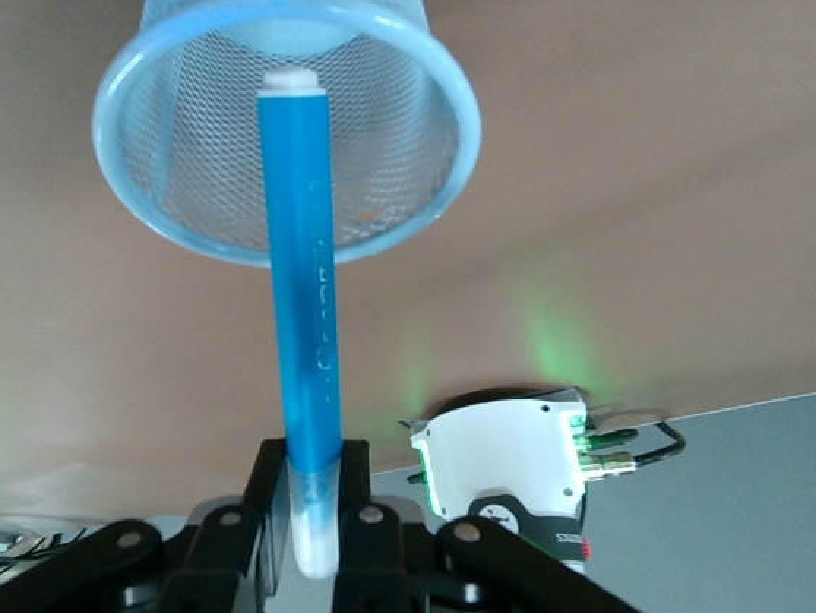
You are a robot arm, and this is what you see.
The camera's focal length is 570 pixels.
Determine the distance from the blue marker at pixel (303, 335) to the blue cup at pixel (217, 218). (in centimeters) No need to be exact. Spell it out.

five centimetres

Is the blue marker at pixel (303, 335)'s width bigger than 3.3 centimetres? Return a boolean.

false

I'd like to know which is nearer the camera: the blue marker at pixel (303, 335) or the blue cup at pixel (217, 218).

the blue marker

